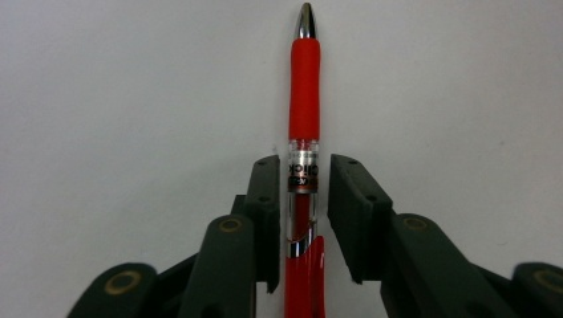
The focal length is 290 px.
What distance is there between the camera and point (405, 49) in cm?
12.1

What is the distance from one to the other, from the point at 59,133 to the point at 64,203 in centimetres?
2.8

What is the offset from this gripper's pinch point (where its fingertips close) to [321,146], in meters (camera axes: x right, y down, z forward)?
(0.007, -0.013, 0.003)

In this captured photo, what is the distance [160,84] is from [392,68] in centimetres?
9.6

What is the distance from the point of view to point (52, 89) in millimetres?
115

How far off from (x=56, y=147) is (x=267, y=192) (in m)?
0.095

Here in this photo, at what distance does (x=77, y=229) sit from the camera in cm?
11.1

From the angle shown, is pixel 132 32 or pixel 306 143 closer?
pixel 306 143

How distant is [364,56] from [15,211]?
15.2 centimetres

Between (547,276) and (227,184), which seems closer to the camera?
(547,276)

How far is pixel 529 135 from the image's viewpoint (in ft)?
0.394

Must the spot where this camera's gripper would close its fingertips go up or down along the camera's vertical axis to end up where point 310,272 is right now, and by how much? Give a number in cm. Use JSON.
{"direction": "down", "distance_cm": 2.8}

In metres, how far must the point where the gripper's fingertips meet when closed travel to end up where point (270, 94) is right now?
0.037

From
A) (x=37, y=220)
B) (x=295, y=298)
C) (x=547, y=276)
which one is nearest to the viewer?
(x=547, y=276)

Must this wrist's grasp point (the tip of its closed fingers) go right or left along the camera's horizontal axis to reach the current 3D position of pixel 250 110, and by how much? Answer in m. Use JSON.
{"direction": "left", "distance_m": 0.022}

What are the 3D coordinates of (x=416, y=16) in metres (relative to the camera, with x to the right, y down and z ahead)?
(0.058, -0.061, 0.122)

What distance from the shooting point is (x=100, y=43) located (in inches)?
4.60

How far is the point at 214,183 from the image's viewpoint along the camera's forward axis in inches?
4.50

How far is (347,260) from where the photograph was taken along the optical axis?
8.0cm

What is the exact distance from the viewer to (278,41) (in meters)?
0.119

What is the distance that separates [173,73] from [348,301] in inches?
4.53

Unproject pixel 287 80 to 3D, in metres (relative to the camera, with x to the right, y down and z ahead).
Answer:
(0.002, -0.033, 0.118)

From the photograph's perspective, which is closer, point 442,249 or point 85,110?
point 442,249

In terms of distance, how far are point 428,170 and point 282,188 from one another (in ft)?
0.206

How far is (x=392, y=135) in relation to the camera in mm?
118

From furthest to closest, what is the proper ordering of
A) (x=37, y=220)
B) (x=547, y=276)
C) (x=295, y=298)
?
1. (x=37, y=220)
2. (x=295, y=298)
3. (x=547, y=276)

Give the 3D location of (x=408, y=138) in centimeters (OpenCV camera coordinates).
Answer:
(5.2, -0.9, 11.8)
